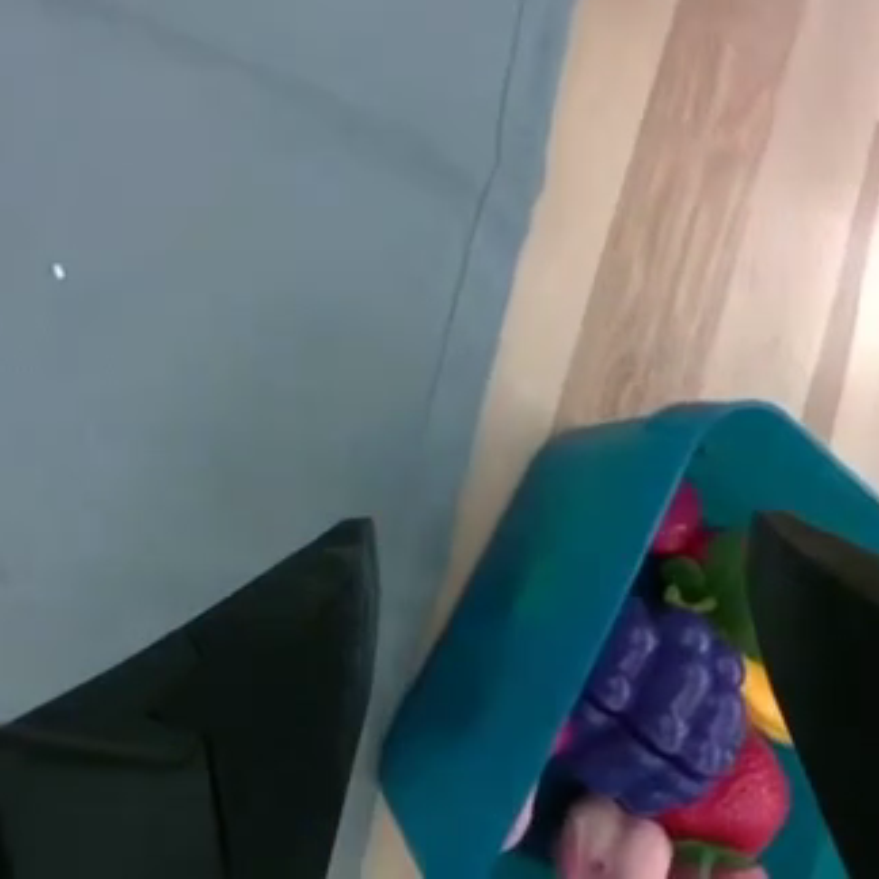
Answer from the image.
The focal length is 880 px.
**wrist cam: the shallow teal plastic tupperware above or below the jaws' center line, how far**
Down: 6.5 centimetres

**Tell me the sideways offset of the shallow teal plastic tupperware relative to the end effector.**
Left: 0.5 centimetres

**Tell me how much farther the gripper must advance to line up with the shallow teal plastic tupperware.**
Around 6.1 centimetres

